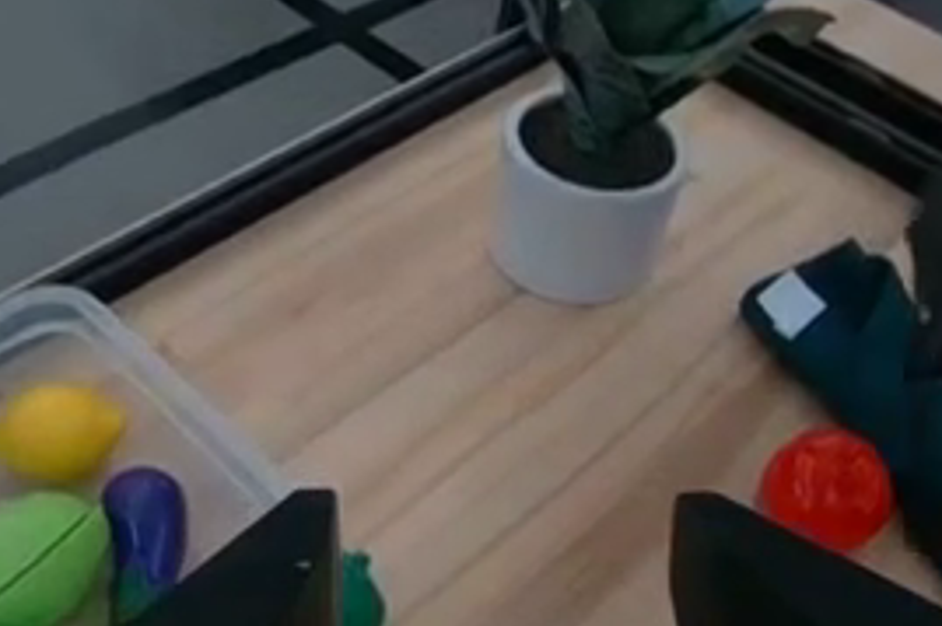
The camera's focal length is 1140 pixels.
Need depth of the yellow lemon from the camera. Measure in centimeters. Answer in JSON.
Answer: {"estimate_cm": 47.5}
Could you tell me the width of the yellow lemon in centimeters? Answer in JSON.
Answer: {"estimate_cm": 4.7}
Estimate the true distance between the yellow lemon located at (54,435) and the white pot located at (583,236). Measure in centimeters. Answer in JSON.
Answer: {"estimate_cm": 27.4}
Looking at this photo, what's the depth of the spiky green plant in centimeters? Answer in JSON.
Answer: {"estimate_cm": 50.6}
